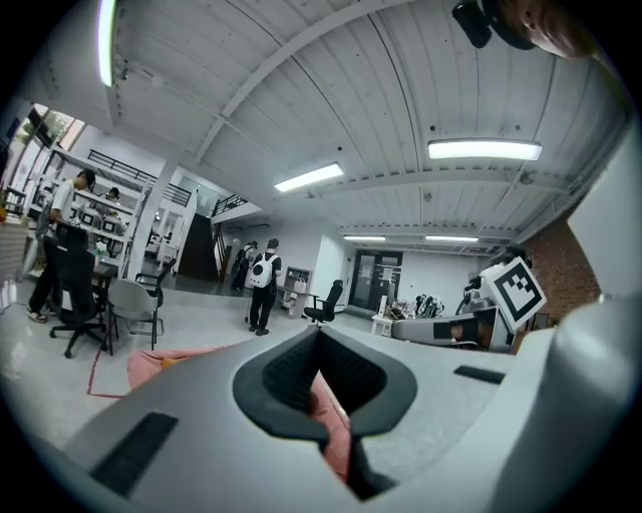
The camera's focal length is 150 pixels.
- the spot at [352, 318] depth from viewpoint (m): 4.56
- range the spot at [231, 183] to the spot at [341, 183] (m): 2.32
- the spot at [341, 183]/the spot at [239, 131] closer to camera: spot at [239, 131]
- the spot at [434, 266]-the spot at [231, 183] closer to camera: spot at [231, 183]
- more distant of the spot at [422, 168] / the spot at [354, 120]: spot at [422, 168]
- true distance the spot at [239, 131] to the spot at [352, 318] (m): 5.17
